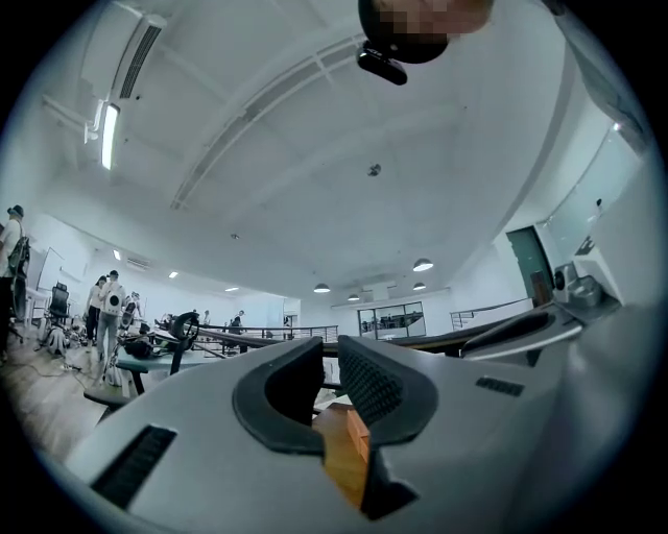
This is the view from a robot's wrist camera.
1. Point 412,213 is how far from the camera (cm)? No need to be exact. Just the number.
339
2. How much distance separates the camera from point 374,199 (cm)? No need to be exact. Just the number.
305
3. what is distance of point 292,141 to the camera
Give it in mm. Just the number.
1880
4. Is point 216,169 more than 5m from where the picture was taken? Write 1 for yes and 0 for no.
0
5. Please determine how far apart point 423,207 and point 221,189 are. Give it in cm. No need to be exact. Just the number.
423
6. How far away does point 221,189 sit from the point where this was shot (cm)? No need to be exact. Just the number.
245
